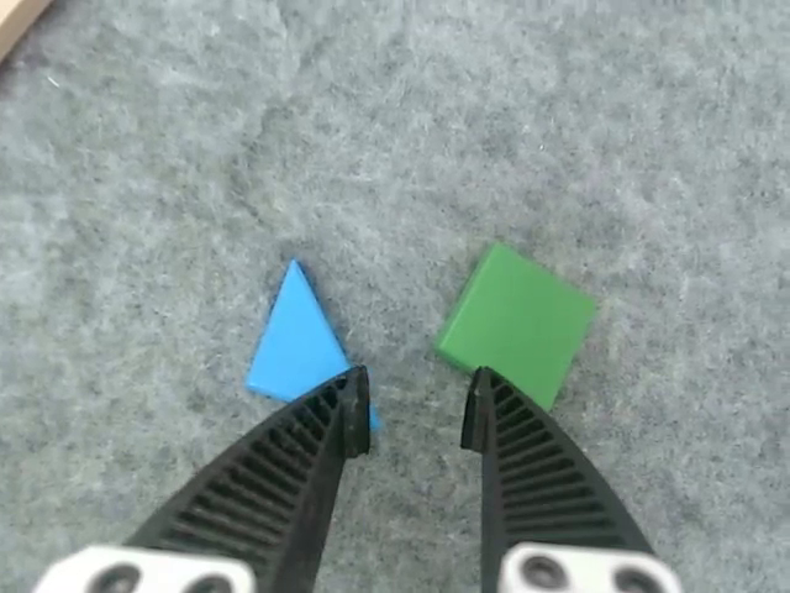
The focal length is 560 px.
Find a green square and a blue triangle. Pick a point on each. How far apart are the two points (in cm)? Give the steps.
Green square: at (520, 321), depth ≈ 15.3 cm
Blue triangle: at (300, 355), depth ≈ 14.0 cm
Gap across the image ≈ 5.8 cm
Depth gap = 15.3 - 14.0 = 1.3 cm
Total distance = sqrt(gap across the image^2 + depth gap^2) = sqrt(5.8^2 + 1.3^2) = 5.9 cm
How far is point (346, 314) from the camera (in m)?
0.152
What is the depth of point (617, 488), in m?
0.164
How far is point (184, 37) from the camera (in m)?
0.152
